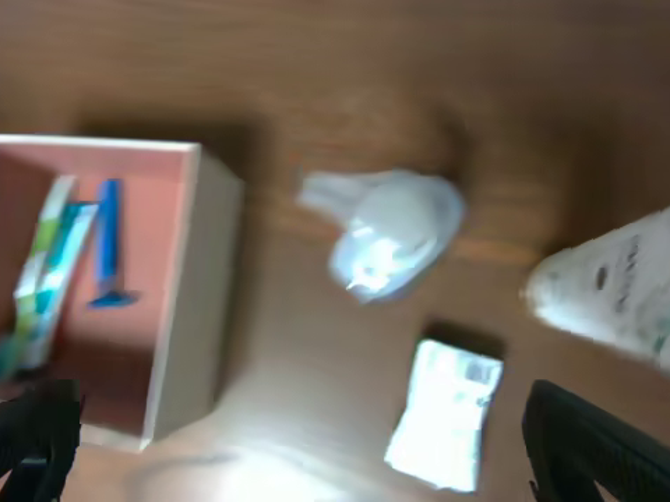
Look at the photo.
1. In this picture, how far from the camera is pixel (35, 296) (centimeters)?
35.8 cm.
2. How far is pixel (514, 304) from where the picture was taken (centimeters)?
32.6 cm.
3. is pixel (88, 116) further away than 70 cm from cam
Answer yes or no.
No.
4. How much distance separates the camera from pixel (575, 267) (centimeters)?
23.5 cm.
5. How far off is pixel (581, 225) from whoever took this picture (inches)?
12.8 in.
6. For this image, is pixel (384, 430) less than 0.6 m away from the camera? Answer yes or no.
Yes.
